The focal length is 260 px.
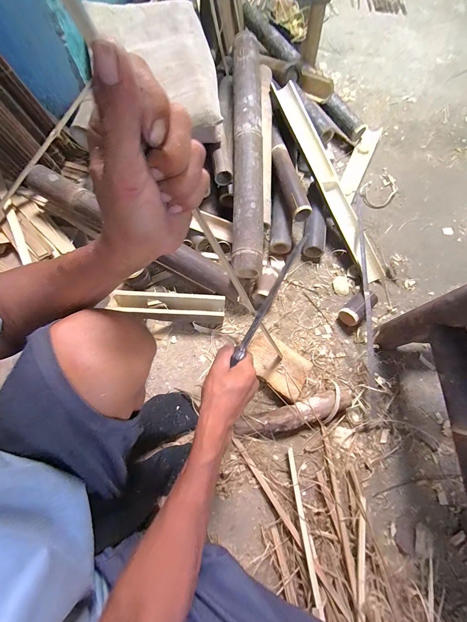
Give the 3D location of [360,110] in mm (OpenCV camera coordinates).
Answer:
(530, -838, 1086)

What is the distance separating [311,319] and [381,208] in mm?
488

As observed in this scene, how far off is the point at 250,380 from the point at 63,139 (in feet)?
2.855

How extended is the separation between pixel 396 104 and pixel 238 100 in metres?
0.773

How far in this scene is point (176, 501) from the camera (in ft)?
0.996

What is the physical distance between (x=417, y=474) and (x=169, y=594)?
2.063 ft

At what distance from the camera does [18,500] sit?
219mm

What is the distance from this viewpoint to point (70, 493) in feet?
0.873

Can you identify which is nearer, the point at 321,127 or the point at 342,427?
the point at 342,427

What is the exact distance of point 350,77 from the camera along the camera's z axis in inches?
44.51

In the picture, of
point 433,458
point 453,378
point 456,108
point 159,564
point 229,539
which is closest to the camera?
point 159,564

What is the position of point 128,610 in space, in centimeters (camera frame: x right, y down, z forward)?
(-10.6, 30.0, 26.0)

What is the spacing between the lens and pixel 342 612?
498 millimetres

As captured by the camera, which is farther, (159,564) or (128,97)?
(159,564)

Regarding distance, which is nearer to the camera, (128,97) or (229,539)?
(128,97)

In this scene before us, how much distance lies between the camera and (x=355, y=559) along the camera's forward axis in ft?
1.761

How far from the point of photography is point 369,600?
477mm

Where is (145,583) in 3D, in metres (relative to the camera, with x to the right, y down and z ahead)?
(-0.091, 0.281, 0.268)

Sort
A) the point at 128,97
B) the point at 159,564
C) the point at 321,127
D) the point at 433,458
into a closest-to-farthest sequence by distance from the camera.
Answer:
the point at 128,97, the point at 159,564, the point at 433,458, the point at 321,127

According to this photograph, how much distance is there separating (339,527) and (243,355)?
474 millimetres

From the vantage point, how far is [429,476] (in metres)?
0.619

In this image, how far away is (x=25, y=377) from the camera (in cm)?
22.3

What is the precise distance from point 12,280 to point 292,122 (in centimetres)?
91.0
